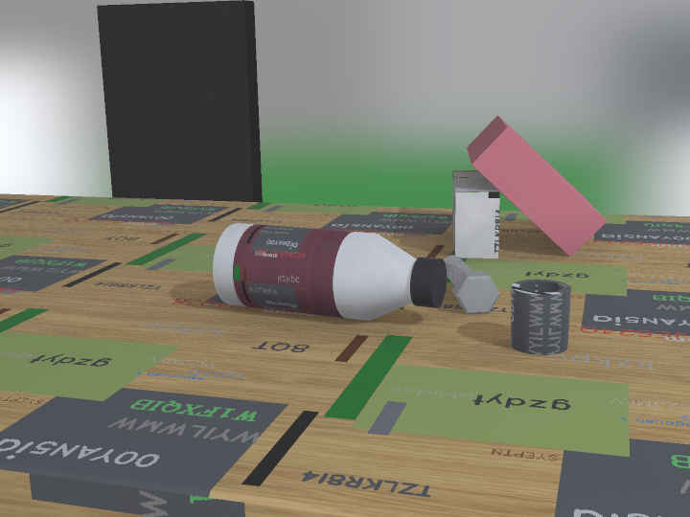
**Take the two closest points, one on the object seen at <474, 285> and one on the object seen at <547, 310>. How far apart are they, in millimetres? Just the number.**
48

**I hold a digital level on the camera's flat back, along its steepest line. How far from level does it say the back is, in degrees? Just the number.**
76

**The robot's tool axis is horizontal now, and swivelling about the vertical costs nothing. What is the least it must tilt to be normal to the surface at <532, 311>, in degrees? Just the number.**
0

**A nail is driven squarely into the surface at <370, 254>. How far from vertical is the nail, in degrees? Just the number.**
47

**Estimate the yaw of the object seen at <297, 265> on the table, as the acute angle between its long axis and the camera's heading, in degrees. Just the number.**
65

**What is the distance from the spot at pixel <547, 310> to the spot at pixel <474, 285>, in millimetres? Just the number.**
83

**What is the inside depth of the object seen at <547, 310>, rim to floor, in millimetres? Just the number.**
29

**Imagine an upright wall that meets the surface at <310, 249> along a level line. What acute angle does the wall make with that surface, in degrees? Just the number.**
45

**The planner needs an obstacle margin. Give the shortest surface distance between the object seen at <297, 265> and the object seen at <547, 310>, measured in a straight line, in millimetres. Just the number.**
48

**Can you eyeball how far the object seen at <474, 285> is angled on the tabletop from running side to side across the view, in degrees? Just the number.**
85

